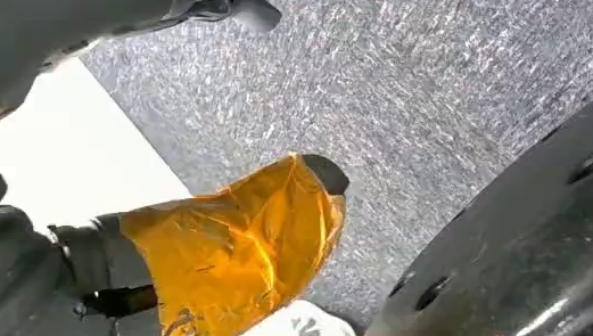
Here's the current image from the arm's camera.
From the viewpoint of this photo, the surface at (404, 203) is 97.7 cm away.
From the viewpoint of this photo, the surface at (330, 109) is 98.9 cm away.
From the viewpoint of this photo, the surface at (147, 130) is 151.8 cm away.
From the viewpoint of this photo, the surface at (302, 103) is 103.3 cm away.
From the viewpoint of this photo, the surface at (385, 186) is 98.9 cm away.
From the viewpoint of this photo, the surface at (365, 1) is 81.4 cm away.
